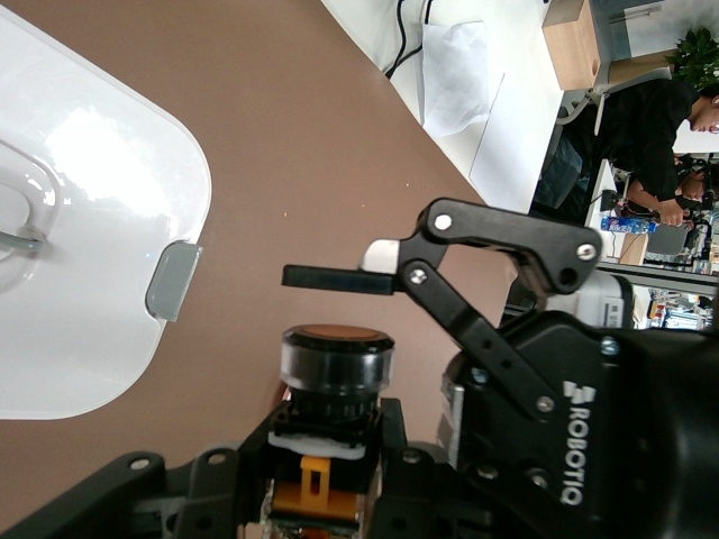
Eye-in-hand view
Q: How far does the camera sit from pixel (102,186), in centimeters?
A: The depth is 29.8 centimeters.
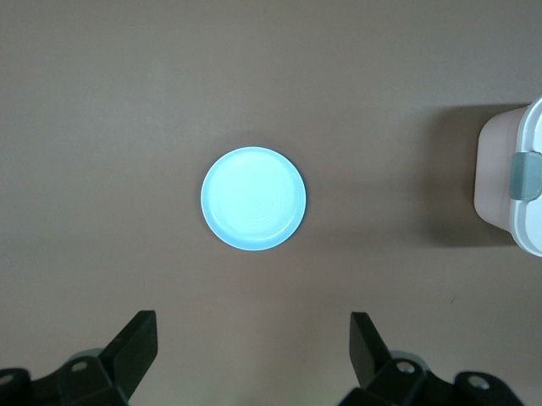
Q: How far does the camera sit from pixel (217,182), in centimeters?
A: The depth is 59.0 centimeters.
